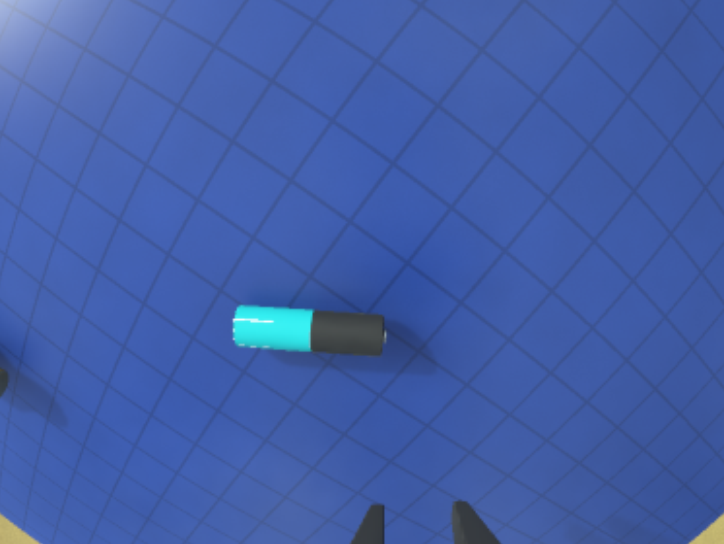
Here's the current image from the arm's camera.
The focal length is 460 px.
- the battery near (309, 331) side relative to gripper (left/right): left
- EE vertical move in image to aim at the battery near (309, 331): up
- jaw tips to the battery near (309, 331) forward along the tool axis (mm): 49
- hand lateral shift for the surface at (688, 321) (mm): right 115
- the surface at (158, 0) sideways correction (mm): left 85
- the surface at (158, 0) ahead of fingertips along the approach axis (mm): 68
